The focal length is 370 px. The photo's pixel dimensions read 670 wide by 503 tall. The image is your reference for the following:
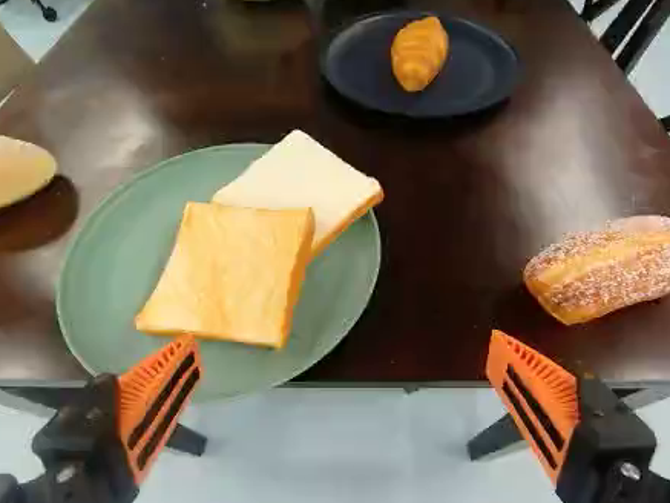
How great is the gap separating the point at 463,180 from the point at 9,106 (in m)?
0.55

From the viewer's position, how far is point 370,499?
754 mm

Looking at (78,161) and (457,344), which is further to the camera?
(78,161)

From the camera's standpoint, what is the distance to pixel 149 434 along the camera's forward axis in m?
0.13

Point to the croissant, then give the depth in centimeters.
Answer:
[419,52], 42.9 centimeters

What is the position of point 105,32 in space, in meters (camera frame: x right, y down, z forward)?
(-0.347, -0.329, 0.572)

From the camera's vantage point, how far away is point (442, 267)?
29.9 cm

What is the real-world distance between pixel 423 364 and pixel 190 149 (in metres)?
0.32

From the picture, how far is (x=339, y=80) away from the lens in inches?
17.69

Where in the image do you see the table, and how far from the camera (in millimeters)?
(453,201), 342 millimeters

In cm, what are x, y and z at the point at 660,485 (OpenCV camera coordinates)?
(9.5, 6.8, 9.8)

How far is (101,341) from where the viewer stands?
0.831ft

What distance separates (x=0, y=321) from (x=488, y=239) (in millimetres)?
394

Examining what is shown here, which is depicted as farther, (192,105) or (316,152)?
(192,105)

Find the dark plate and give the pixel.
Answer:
(489, 82)

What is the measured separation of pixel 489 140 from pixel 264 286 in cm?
29.2

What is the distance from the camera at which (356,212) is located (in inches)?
11.67

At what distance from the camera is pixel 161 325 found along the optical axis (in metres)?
0.25

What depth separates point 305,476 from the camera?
0.78 metres

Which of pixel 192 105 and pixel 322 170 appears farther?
pixel 192 105
